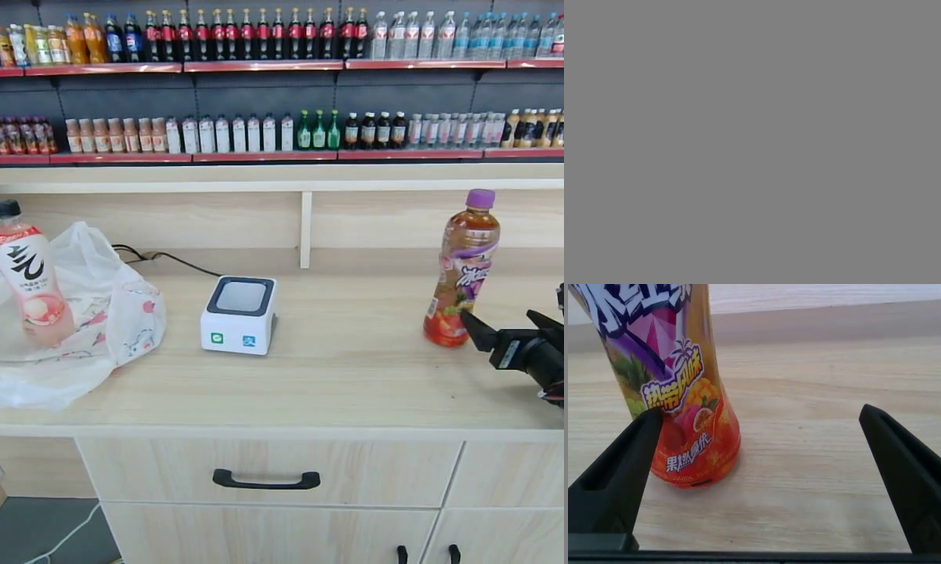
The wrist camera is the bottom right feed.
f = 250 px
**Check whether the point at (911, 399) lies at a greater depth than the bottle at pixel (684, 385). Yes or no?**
yes

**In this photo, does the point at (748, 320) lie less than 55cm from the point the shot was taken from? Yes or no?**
yes

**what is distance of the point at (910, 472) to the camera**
The depth is 8.8cm.

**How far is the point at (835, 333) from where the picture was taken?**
Maybe 35.3cm.

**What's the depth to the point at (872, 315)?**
Approximately 39.5cm.

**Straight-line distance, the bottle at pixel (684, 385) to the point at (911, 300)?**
approx 46.3cm

